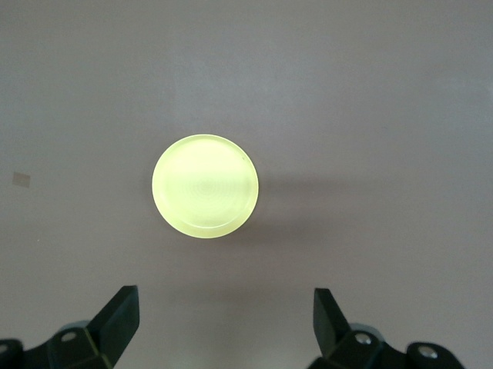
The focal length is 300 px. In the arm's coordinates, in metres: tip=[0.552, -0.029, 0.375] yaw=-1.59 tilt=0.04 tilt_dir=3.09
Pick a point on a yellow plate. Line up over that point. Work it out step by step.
Yellow plate: pixel (204, 177)
Where the gripper would land: (240, 186)
Gap right in the image ≈ -0.064 m
Gap up in the image ≈ 0.018 m
Image right, in the arm's axes = (cos(yaw), sin(yaw)) = (cos(-1.59), sin(-1.59)) = (-0.019, -1.000)
Image up, in the arm's axes = (-sin(yaw), cos(yaw)) = (1.000, -0.019)
Move = gap right × image right + gap up × image up = -0.064 × (-0.019, -1.000) + 0.018 × (1.000, -0.019) = (0.019, 0.064) m
Goal = tip + move = (0.552, -0.029) + (0.019, 0.064) = (0.571, 0.035) m
Length of the move = √(0.019² + 0.064²) = 0.067 m
Lined up before moving (within 0.02 m)? 0.067 ≥ 0.02, so no
